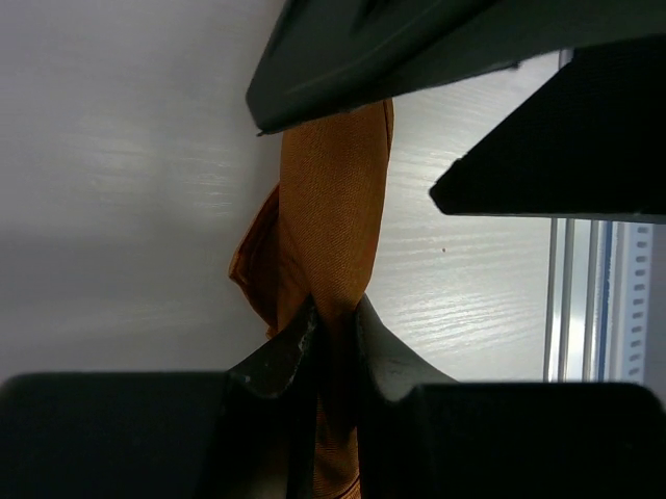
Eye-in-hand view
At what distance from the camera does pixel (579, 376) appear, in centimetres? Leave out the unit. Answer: 27.4
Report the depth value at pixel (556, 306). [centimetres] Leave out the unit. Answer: 25.6
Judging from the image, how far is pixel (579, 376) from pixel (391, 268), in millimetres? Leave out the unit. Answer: 182
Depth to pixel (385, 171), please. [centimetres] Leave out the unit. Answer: 13.8
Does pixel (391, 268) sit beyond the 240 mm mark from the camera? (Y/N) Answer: N.
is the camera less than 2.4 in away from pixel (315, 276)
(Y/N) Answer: N.
